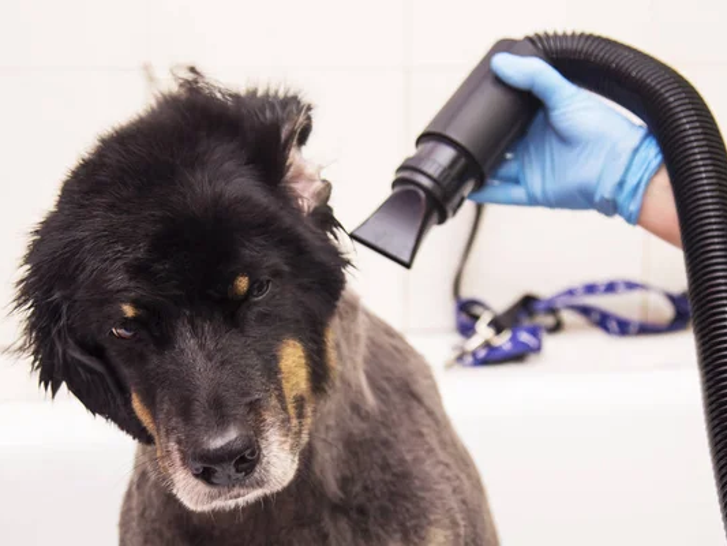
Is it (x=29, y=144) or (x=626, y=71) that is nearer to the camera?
(x=626, y=71)

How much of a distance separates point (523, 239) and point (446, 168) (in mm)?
945

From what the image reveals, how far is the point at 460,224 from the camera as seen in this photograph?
1.74m

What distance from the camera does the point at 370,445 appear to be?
0.84 metres

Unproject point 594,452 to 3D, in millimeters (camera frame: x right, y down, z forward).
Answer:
(439, 342, 1510)

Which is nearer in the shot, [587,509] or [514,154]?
[514,154]

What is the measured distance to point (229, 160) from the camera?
73 cm

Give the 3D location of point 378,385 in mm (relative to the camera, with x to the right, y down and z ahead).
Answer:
(17, 128, 904)

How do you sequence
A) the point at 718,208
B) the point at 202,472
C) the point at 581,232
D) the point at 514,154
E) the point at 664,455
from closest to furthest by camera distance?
the point at 202,472
the point at 718,208
the point at 514,154
the point at 664,455
the point at 581,232

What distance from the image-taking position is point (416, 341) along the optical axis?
1.77m

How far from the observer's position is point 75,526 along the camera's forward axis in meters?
1.41

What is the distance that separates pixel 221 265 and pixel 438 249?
1102 mm

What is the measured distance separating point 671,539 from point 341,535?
0.98 meters

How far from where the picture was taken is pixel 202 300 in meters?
0.70

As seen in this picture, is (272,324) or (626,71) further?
(626,71)

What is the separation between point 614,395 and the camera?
1.50m

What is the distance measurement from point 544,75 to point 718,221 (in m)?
0.27

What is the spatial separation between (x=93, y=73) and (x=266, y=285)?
1.10m

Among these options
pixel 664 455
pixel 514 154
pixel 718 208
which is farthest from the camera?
pixel 664 455

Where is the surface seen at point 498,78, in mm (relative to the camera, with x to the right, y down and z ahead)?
(166, -238, 972)

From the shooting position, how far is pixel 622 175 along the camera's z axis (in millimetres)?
1069

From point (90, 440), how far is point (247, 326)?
0.83 m

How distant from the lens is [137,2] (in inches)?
63.4
